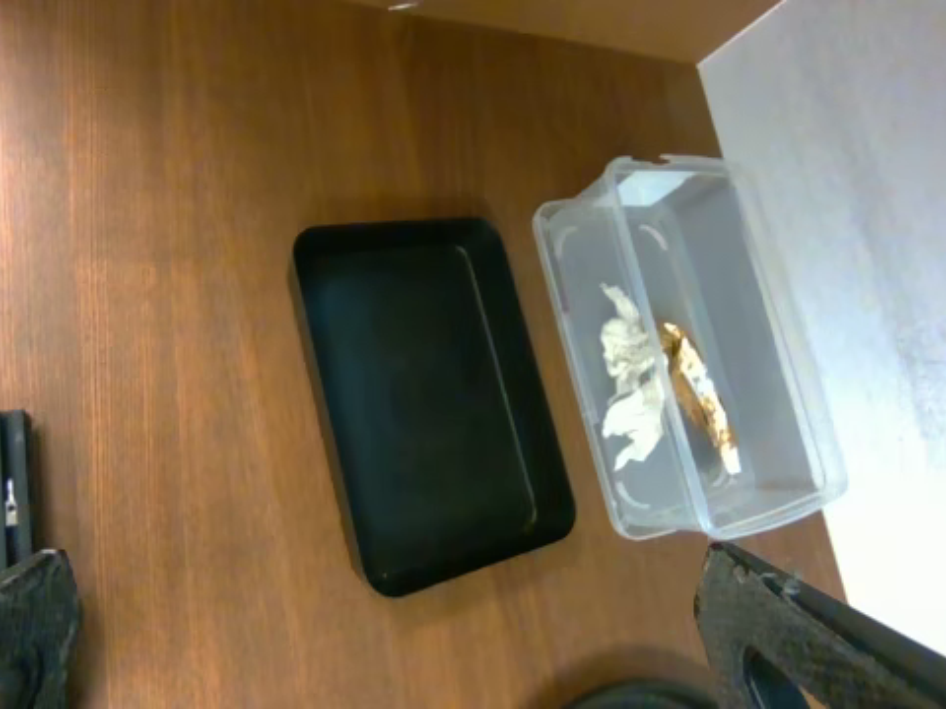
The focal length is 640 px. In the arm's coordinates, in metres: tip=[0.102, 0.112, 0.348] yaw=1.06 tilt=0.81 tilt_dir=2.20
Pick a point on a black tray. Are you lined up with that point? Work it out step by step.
Black tray: pixel (456, 493)
Spot straight below the gripper: (166, 534)
Offset right in the picture ~ 0.214 m
Offset up in the picture ~ 0.033 m
Picture right, in the arm's axes = (cos(yaw), sin(yaw)) = (cos(1.06), sin(1.06)) = (0.489, 0.872)
Picture up, in the arm's axes = (-sin(yaw), cos(yaw)) = (-0.872, 0.489)
Move = offset right * picture right + offset up * picture up = 0.214 * (0.489, 0.872) + 0.033 * (-0.872, 0.489) = (0.076, 0.203) m
Goal = tip + move = (0.102, 0.112) + (0.076, 0.203) = (0.178, 0.315) m
Length of the move = sqrt(0.076**2 + 0.203**2) = 0.217 m
Lined up (within 0.02 m)? 0.217 >= 0.02, so no
